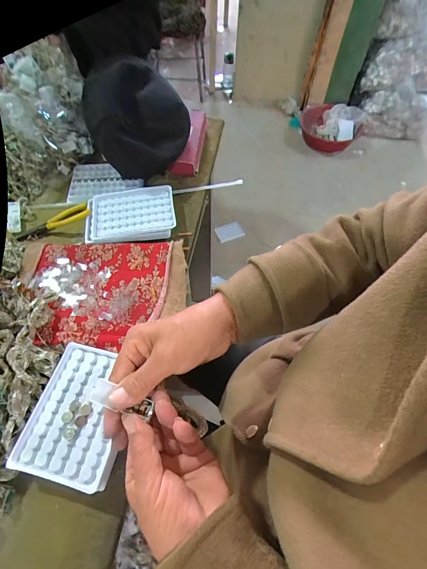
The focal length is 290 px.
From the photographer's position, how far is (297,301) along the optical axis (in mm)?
277

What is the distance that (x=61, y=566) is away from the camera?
0.269 meters

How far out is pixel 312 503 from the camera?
0.623 feet

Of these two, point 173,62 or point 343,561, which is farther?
point 173,62

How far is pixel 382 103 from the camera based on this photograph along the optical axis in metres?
1.545

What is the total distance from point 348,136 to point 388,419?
1810 mm

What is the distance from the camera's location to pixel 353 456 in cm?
17.6

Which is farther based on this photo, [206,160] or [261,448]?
[206,160]

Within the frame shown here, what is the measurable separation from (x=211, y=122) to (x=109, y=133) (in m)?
0.244

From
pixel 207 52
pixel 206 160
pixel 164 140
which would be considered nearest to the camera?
pixel 164 140

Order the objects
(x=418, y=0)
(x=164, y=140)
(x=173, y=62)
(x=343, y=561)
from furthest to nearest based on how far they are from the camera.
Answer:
(x=173, y=62) > (x=418, y=0) > (x=164, y=140) > (x=343, y=561)

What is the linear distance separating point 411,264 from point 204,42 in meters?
2.074

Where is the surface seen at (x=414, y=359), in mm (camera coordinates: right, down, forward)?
(115, 43, 169)

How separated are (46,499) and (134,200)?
1.301 feet

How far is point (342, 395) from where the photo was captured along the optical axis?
19.9 centimetres

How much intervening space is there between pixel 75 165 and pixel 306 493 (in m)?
0.576

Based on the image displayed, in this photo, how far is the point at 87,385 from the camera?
32.3 centimetres

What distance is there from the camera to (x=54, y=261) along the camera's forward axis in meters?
0.420

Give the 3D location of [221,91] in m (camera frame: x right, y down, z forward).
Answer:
(0.051, -1.293, 1.972)

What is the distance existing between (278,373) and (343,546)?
0.722 ft

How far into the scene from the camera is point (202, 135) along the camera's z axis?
1.813ft

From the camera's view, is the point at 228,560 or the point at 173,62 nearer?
the point at 228,560

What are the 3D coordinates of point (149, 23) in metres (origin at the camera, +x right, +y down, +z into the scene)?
(-0.155, -0.637, 0.718)
